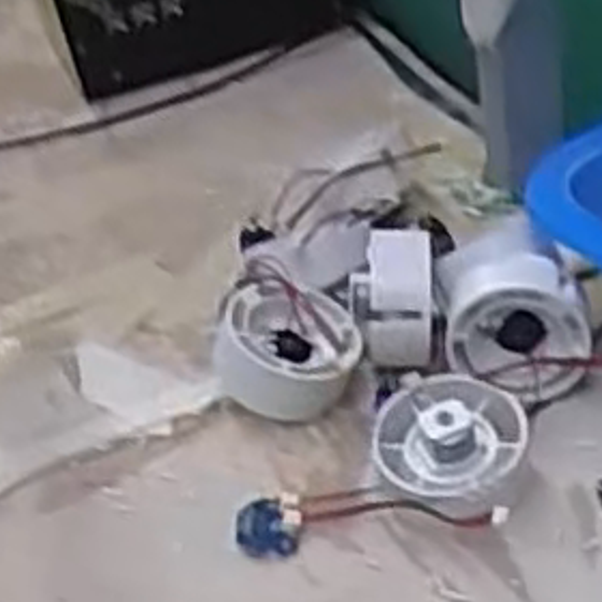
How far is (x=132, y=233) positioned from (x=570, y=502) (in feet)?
1.003

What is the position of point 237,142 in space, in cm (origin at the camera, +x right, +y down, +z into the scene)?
(-3.4, -8.7, 79.0)

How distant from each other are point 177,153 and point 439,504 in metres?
0.369

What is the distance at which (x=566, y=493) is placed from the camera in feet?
1.647

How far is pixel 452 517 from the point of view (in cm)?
48.3

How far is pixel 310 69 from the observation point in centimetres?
87.0

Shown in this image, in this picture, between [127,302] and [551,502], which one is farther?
[127,302]

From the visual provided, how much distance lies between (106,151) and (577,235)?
1.217ft

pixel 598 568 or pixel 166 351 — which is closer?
pixel 598 568

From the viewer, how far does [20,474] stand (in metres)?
0.575

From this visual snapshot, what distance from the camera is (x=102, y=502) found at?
0.545 metres

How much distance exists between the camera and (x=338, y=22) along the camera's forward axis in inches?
35.89

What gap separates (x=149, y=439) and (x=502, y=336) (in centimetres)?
14.6

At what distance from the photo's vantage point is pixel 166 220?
2.380 feet

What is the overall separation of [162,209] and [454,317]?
0.240 m

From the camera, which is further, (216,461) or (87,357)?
(87,357)

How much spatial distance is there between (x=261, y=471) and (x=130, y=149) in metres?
0.324

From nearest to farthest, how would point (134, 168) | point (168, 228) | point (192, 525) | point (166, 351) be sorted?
point (192, 525) < point (166, 351) < point (168, 228) < point (134, 168)

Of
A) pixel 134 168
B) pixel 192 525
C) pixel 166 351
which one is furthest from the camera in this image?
pixel 134 168

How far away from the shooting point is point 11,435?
0.600 m

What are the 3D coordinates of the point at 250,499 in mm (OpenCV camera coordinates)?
(-19, 73, 526)

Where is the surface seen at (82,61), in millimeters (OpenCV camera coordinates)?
(-128, -141, 859)

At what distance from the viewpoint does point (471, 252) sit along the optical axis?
55.6 cm
